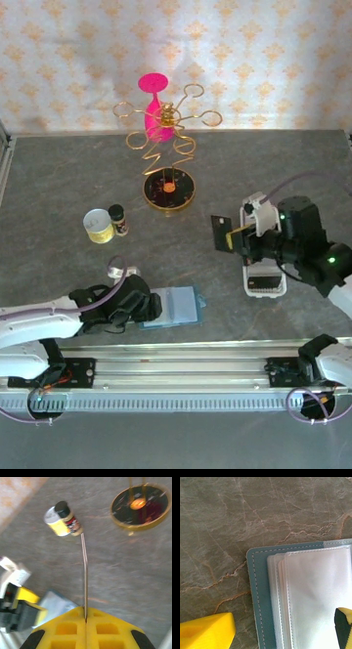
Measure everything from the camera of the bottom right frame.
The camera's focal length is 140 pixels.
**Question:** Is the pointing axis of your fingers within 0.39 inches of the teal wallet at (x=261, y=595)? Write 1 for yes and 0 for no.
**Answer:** 0

